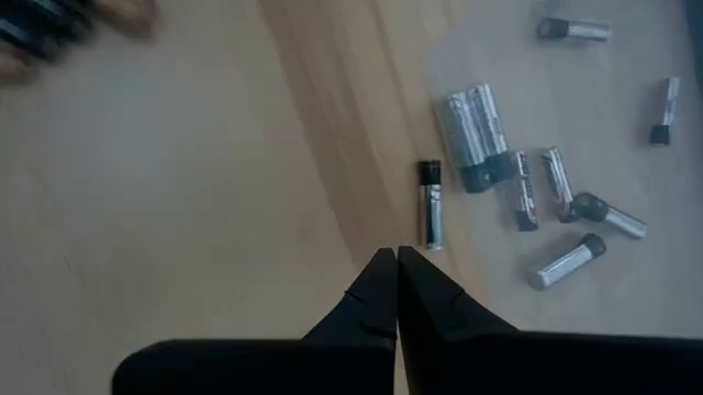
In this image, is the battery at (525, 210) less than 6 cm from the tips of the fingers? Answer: no
